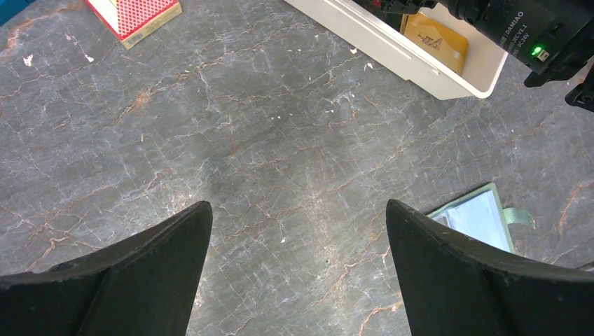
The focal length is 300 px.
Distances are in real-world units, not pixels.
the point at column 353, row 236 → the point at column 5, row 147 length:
34.4 centimeters.
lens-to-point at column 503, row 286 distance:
6.3 centimeters.
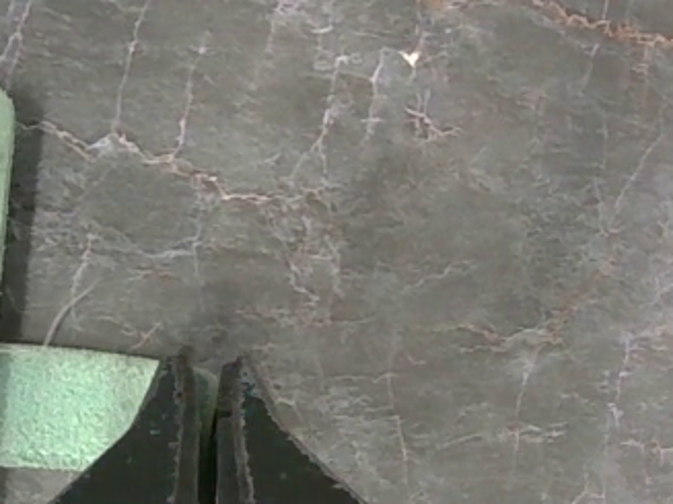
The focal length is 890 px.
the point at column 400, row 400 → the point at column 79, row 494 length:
9.0 centimeters.
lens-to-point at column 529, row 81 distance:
16.8 centimeters.
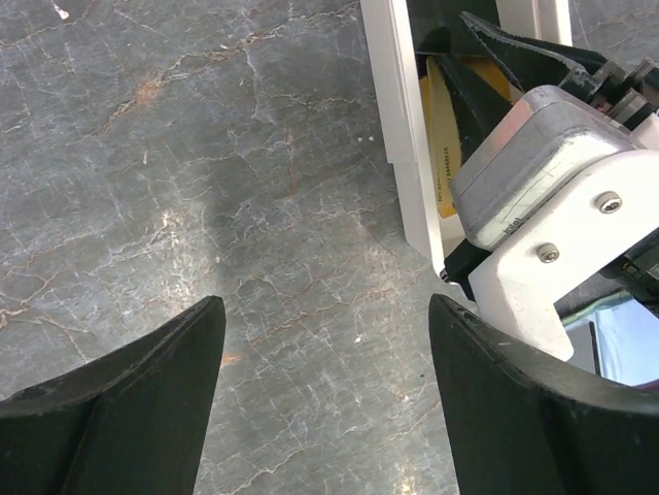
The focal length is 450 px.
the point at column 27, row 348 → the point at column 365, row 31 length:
27.5 centimeters.
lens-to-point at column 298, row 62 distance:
26.7 centimeters.
